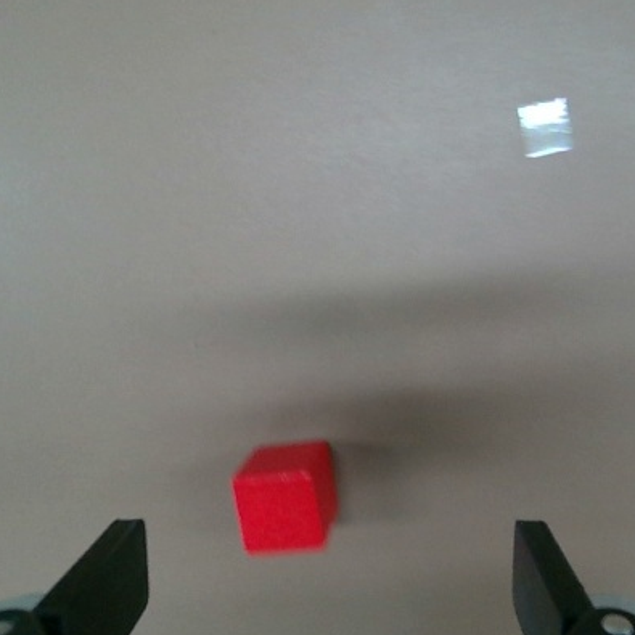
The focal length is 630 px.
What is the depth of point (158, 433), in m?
0.40
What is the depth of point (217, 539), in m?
0.41
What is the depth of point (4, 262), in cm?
39.5
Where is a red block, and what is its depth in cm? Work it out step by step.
Location: (286, 494)
Opposite edges: (280, 446), (291, 550)
Apparent span = √((291 - 280)² + (550 - 446)²) = 105 px
Actual span ≈ 6.1 cm
Depth = focal length · actual span / apparent span = 630 · 6.1 / 105 = 36.6 cm
